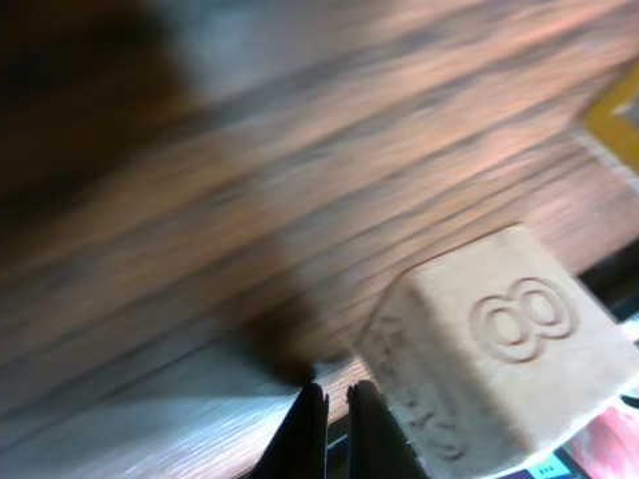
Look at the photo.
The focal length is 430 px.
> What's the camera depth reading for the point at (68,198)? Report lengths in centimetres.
2.4 cm
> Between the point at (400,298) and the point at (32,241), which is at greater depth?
the point at (400,298)
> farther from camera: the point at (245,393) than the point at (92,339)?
yes
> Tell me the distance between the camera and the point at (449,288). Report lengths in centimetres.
6.7 cm
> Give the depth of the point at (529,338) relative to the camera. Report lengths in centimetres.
6.4 cm
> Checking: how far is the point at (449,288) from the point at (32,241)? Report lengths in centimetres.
5.6 cm
